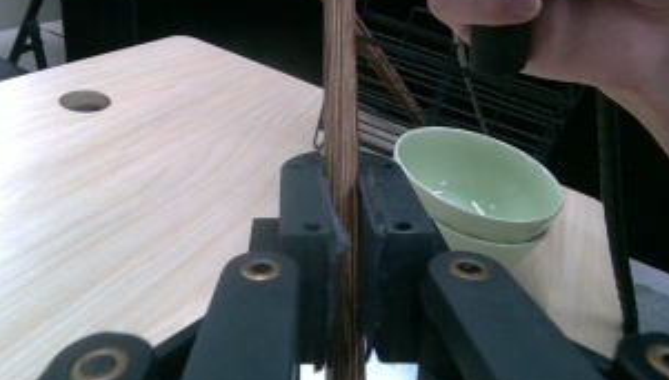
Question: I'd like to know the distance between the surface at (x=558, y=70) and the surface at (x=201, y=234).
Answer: approximately 25.7 centimeters

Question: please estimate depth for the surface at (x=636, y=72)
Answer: approximately 21.2 centimeters

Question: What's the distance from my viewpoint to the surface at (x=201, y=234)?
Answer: approximately 35.6 centimeters

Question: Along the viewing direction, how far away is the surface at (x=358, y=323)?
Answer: approximately 8.8 centimeters

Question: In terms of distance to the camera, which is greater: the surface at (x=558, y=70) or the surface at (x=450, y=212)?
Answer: the surface at (x=450, y=212)

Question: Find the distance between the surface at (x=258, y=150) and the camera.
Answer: approximately 47.3 centimeters

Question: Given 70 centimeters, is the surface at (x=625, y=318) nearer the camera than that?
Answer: yes

